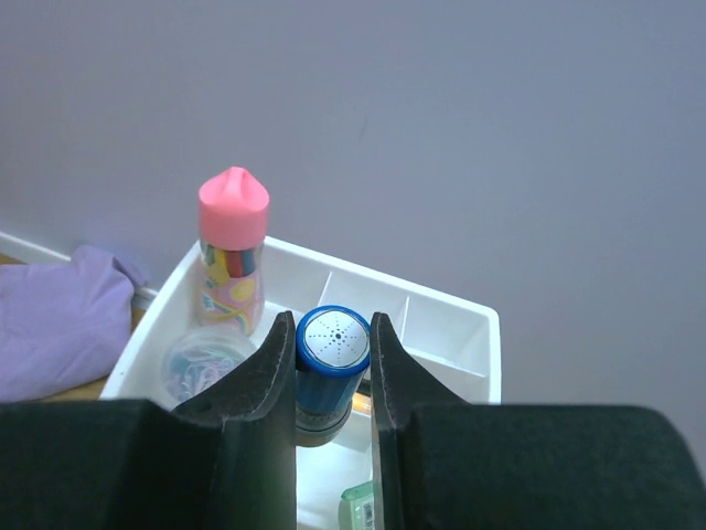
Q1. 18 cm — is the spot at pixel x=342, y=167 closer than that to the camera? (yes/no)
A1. no

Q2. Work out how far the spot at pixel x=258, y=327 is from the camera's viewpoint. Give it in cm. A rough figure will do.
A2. 35 cm

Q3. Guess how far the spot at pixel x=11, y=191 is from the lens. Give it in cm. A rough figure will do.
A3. 56 cm

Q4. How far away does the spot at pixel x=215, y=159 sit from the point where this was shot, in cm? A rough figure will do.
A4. 44 cm

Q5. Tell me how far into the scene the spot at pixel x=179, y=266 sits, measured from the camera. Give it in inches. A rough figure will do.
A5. 12 in

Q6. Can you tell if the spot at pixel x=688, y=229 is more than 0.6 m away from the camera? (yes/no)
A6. no

